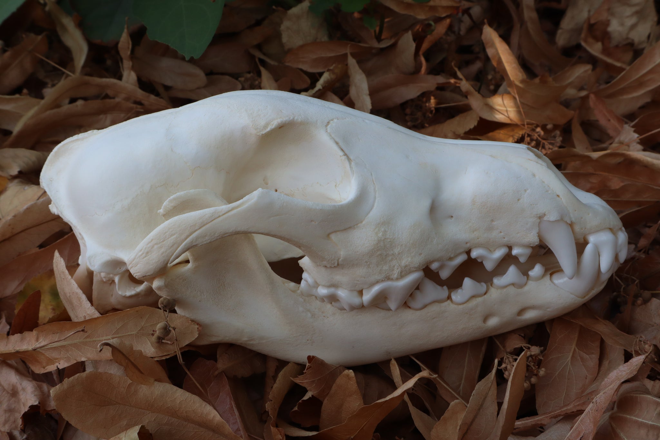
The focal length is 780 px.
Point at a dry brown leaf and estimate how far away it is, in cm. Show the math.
Position in the image: (567, 365)
Edge pixels: (550, 412), (581, 327)
Size in the image = √((581 − 550)² + (412 − 327)²) = 90 px
Real size ≈ 3.2 cm
Distance from the camera = focal length × real size ÷ size in the image = 780 × 3.2 ÷ 90 = 27.7 cm
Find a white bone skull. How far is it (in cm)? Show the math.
Position in the image: (338, 214)
Edge pixels: (42, 182), (620, 261)
Size in the image = √((620 − 42)² + (261 − 182)²) = 583 px
Real size ≈ 18.8 cm
Distance from the camera = focal length × real size ÷ size in the image = 780 × 18.8 ÷ 583 = 25.2 cm
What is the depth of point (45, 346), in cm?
26.1
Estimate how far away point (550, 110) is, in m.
0.339
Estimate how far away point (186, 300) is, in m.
0.254
